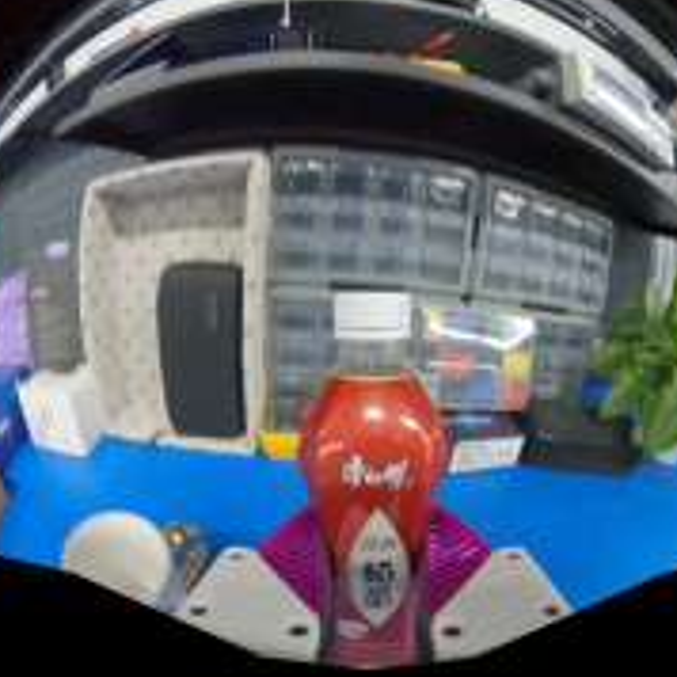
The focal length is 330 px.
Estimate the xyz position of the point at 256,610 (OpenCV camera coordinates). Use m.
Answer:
(-0.023, 0.067, 0.060)

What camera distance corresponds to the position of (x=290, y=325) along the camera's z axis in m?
0.454

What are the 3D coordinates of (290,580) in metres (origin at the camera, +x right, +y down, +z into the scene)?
(-0.016, 0.069, 0.076)

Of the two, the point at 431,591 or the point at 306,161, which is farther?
the point at 306,161

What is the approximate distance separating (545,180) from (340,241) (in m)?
0.443

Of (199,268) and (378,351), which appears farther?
(199,268)

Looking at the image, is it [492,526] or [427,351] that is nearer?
[492,526]

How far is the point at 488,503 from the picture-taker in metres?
0.313

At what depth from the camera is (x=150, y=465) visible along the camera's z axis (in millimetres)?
345

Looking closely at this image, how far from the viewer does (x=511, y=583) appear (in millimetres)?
63

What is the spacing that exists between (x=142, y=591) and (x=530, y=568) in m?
0.249

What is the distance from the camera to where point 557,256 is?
43.1cm

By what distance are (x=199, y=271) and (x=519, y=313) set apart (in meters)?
0.412

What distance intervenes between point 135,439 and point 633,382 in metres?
0.695

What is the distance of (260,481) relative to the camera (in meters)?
0.348

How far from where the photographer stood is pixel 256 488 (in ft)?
1.095

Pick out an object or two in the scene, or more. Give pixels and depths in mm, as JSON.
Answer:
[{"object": "table stand white storage cabinets", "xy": [180, 294], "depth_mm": 335}, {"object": "shelf", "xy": [363, 89], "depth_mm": 288}, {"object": "blue table", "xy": [591, 515], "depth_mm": 264}]

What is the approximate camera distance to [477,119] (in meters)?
0.320
